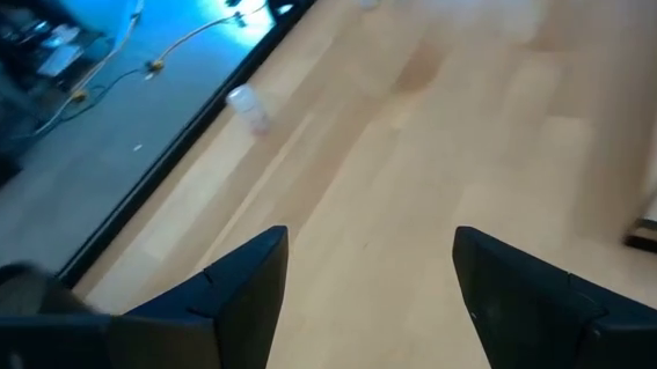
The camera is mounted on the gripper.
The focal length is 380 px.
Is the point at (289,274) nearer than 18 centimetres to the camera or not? No.
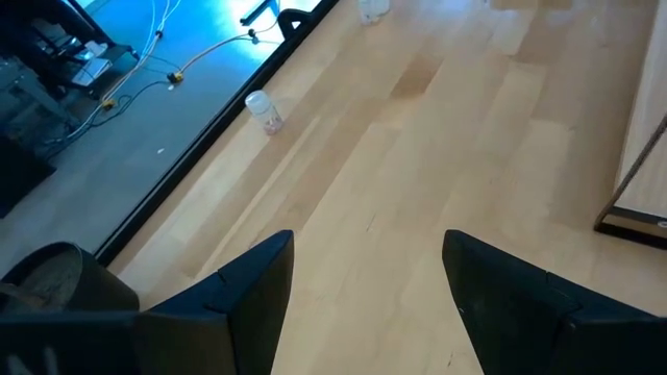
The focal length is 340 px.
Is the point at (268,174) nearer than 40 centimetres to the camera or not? No.
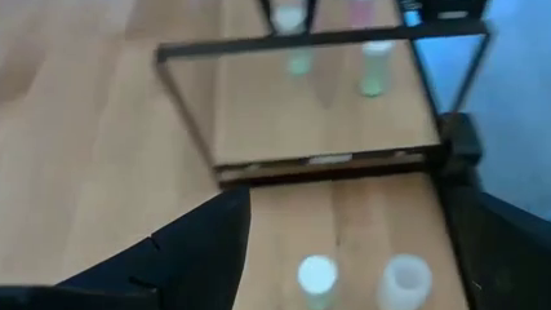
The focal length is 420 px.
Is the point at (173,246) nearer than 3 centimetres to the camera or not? No.
